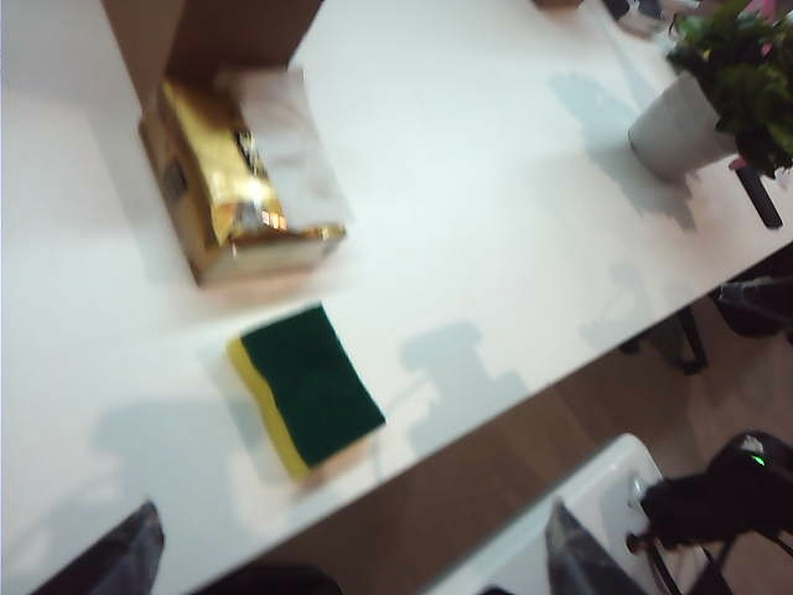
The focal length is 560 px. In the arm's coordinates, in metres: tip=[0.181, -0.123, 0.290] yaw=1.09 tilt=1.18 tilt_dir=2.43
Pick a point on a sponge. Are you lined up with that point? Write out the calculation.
Sponge: at (309, 387)
Where the gripper would land if lowered straight down: below the picture
Offset right in the picture ≈ 0.072 m
Offset up in the picture ≈ 0.146 m
Picture right, in the arm's axes = (cos(yaw), sin(yaw)) = (cos(1.09), sin(1.09)) = (0.462, 0.887)
Picture up, in the arm's axes = (-sin(yaw), cos(yaw)) = (-0.887, 0.462)
Move = offset right · picture right + offset up · picture up = 0.072 · (0.462, 0.887) + 0.146 · (-0.887, 0.462) = (-0.096, 0.131) m
New position = tip + move = (0.181, -0.123) + (-0.096, 0.131) = (0.085, 0.008) m
Distance to move = √((-0.096)² + 0.131²) = 0.162 m
Lined up (within 0.02 m)? 0.162 ≥ 0.02, so no
